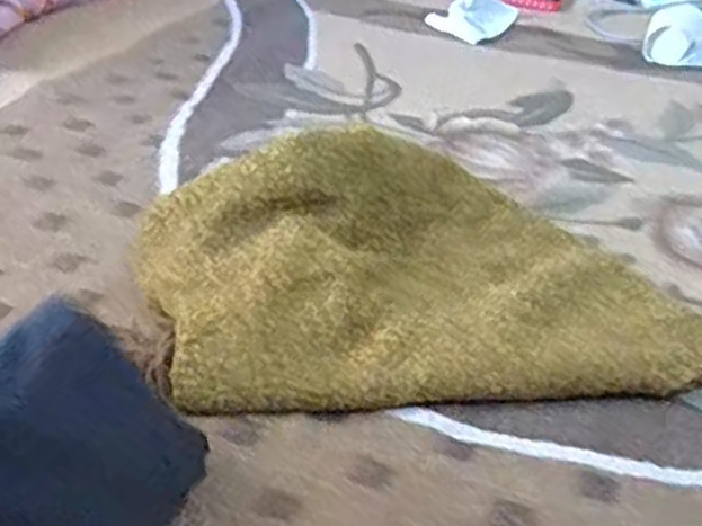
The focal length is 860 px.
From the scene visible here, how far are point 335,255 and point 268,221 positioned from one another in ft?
0.243

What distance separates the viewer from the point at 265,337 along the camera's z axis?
0.697 metres

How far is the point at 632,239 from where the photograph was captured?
3.083 ft

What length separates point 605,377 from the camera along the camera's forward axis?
695mm

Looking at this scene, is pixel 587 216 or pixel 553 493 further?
pixel 587 216

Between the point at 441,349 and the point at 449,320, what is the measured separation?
0.142ft

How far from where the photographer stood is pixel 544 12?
5.428 ft

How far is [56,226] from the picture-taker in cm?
90.0

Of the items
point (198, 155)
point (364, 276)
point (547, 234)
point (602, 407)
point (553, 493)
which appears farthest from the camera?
point (198, 155)

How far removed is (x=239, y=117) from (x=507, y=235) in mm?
436

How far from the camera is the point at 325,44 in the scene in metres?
1.401

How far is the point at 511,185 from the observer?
1023mm

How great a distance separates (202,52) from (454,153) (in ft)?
1.539

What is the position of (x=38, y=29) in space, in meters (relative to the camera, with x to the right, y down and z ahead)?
(-0.449, -0.336, 1.307)

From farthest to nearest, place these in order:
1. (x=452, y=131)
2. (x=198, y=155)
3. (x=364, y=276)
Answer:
(x=452, y=131), (x=198, y=155), (x=364, y=276)

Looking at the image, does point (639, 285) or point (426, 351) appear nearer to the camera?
point (426, 351)

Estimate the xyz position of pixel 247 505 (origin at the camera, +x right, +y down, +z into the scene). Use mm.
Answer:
(-72, 169, 604)

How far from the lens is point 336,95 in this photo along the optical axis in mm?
1246

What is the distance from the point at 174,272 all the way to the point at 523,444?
335mm

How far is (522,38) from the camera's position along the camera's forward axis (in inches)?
60.11

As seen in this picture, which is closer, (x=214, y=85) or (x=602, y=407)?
(x=602, y=407)

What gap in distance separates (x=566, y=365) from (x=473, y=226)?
0.233 m

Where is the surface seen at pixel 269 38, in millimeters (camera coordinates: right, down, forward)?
(-128, -359, 1417)
